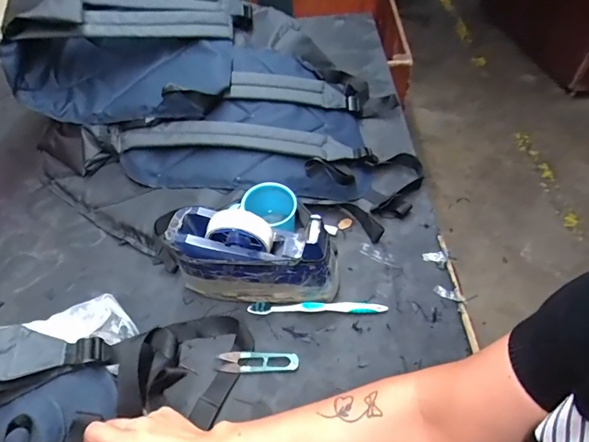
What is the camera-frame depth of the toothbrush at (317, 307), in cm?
51.0
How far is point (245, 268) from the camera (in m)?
0.470
